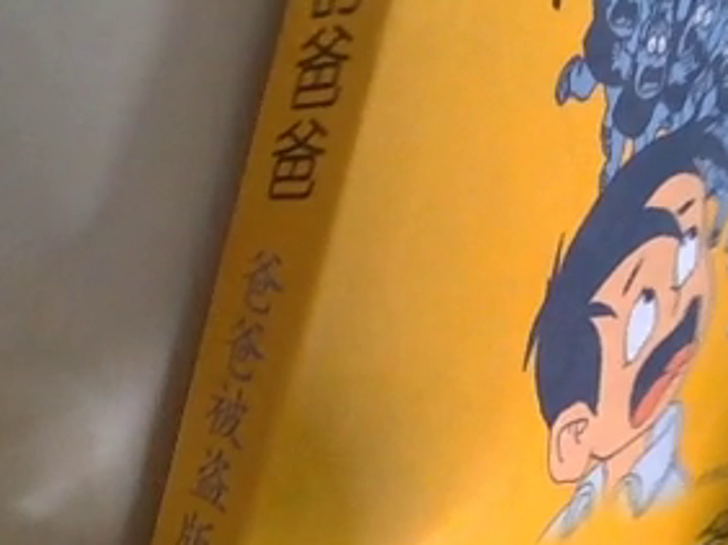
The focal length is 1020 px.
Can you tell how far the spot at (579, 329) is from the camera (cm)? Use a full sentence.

From the viewpoint of this photo, the spot at (579, 329) is 11.6 centimetres away.

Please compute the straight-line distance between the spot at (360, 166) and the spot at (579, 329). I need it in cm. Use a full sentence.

The 3D distance between the spot at (360, 166) and the spot at (579, 329) comes to 4.2 centimetres.

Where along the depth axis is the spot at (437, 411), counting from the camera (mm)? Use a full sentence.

From the lens, the spot at (437, 411) is about 102 millimetres away.

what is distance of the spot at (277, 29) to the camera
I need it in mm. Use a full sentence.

The camera is separated from the spot at (277, 29) by 97 millimetres.

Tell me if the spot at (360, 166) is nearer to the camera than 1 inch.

Nope.

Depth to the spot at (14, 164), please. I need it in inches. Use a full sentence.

In this image, the depth of the spot at (14, 164) is roughly 3.2 inches.

